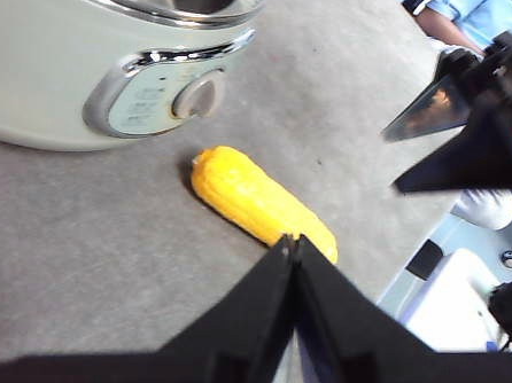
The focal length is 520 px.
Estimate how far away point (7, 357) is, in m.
0.253
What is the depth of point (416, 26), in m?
0.916
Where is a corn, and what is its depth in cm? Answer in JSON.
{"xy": [227, 179], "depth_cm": 37.2}
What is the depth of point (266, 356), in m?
0.088
